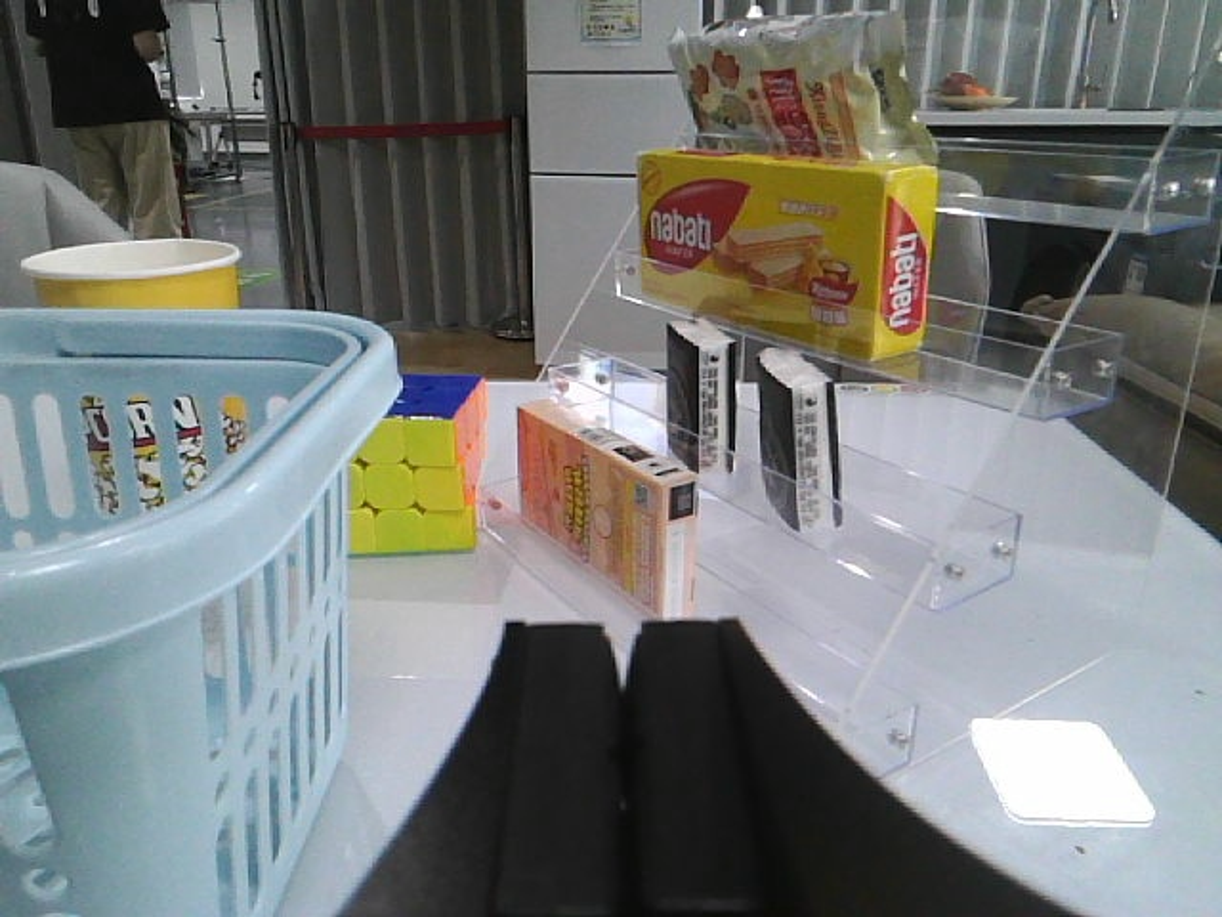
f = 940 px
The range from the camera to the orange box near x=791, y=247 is 48.6 cm.
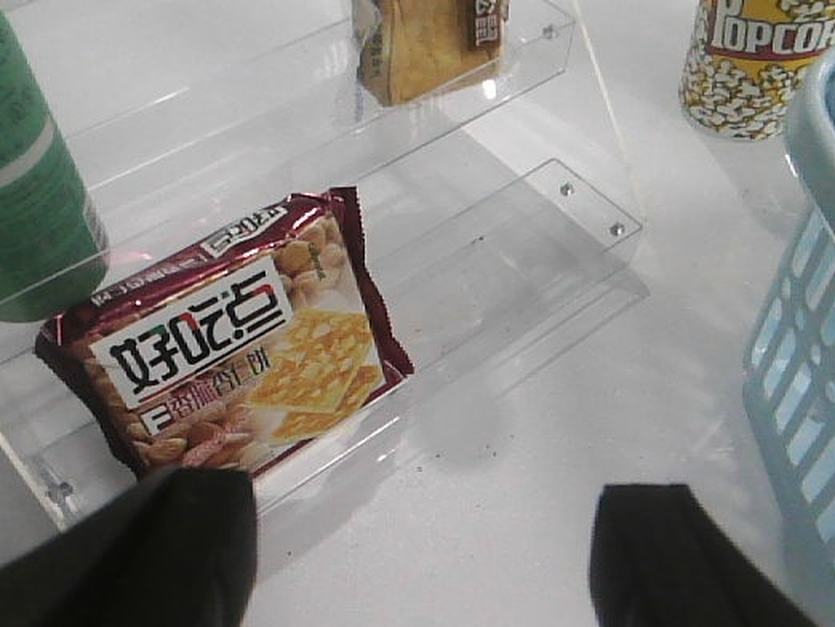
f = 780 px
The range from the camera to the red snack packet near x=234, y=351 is 34.0 cm.
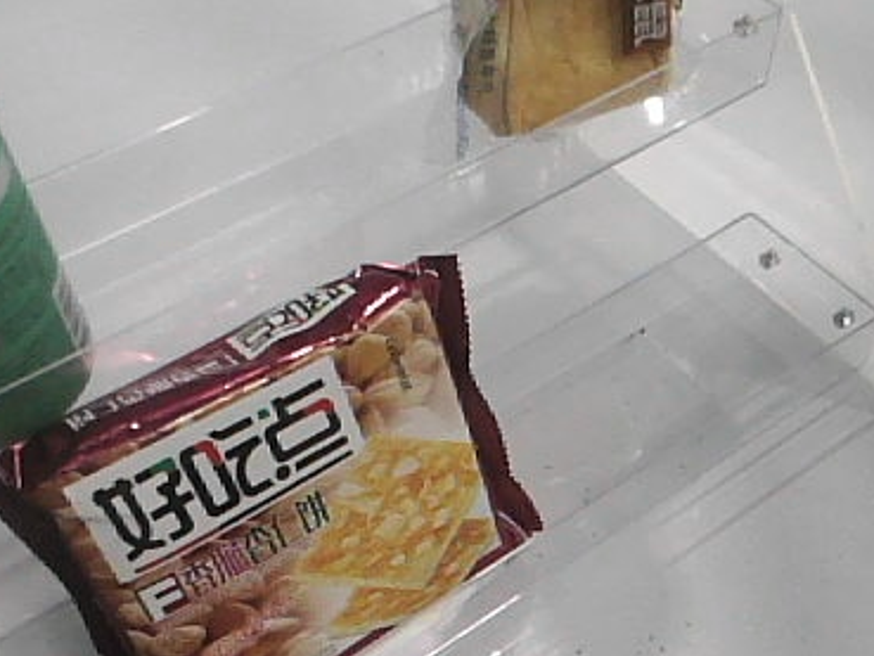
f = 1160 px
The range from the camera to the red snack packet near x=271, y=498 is 34.0 cm.
